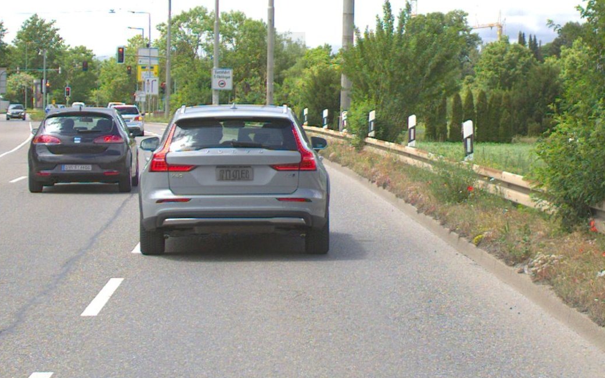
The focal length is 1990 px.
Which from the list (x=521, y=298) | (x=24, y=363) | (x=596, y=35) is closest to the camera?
(x=24, y=363)

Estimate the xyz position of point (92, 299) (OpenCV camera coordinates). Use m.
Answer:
(-1.62, 0.85, 15.37)

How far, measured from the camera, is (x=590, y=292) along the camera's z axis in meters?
13.8

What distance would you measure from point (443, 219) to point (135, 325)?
1090 cm

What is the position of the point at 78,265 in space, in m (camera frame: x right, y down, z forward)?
(-2.08, 0.70, 18.45)

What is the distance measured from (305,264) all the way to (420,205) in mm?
8692

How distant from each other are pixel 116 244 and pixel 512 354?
9.44 metres

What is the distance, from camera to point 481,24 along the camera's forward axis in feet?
143

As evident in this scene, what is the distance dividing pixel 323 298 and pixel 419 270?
9.28ft

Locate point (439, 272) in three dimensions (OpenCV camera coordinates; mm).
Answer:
(1232, 742, 17972)

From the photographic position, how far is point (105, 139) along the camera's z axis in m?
32.6

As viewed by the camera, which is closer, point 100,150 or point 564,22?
point 564,22

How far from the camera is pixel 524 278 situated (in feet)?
53.7

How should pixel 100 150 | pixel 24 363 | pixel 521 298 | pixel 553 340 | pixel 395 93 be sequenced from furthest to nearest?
pixel 395 93, pixel 100 150, pixel 521 298, pixel 553 340, pixel 24 363

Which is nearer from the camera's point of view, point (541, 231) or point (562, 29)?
point (562, 29)

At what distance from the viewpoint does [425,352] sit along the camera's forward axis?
12.2 m

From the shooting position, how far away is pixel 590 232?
17.3m

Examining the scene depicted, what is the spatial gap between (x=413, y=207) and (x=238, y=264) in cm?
982

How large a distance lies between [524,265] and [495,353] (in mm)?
4644

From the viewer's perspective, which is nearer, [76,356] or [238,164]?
[76,356]

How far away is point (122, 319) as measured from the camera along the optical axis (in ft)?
45.9

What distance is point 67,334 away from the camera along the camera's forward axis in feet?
42.9

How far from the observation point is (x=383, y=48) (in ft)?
140
